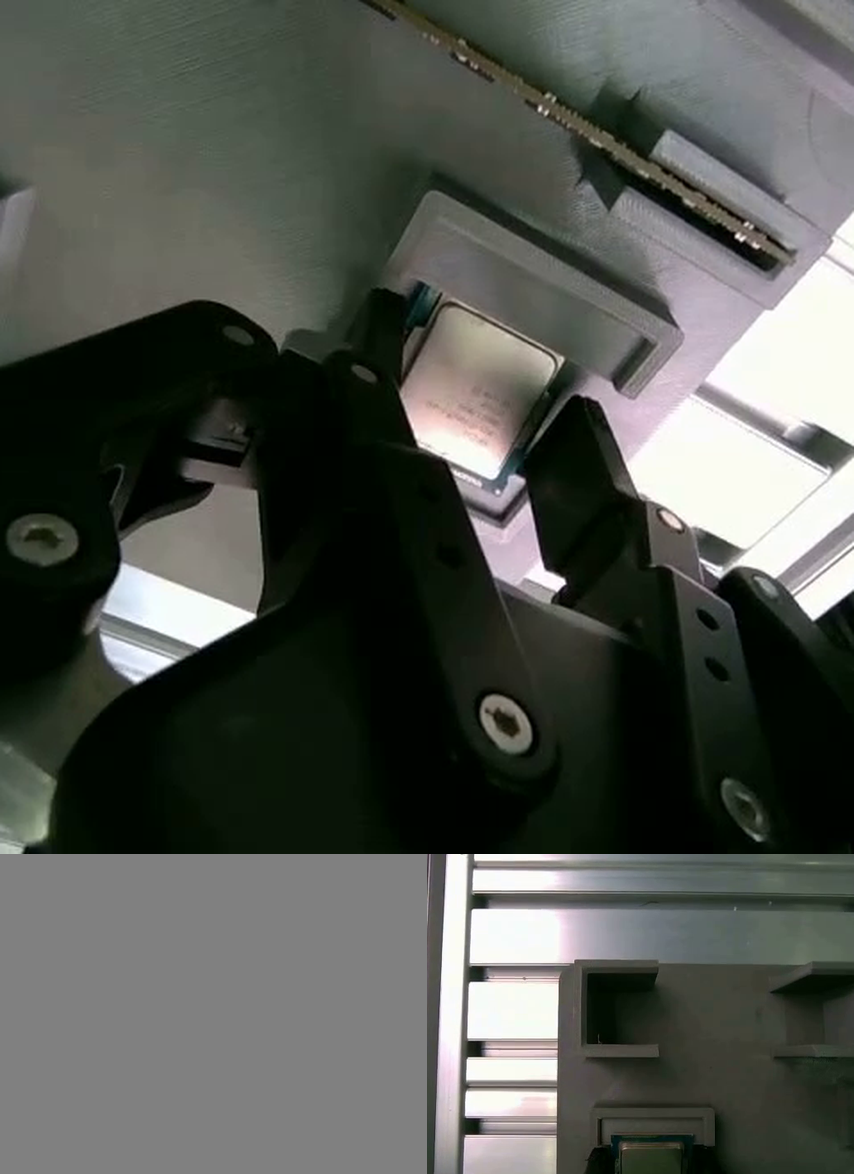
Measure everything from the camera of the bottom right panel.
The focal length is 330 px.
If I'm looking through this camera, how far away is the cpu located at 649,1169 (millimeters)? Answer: 141 millimeters.
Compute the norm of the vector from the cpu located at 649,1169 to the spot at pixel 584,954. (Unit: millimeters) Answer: 112 millimeters.
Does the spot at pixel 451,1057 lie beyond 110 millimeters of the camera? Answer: Yes.
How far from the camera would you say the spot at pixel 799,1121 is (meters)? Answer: 0.163 meters.
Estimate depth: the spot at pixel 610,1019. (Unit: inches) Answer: 6.5 inches.
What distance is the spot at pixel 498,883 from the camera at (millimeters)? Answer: 180 millimeters.
